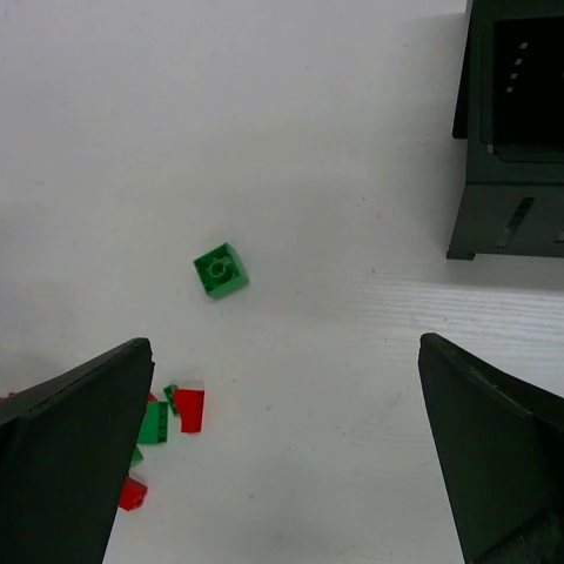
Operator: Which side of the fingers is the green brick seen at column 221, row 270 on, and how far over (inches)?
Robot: left 2 in
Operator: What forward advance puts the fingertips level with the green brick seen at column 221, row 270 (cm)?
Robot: 17 cm
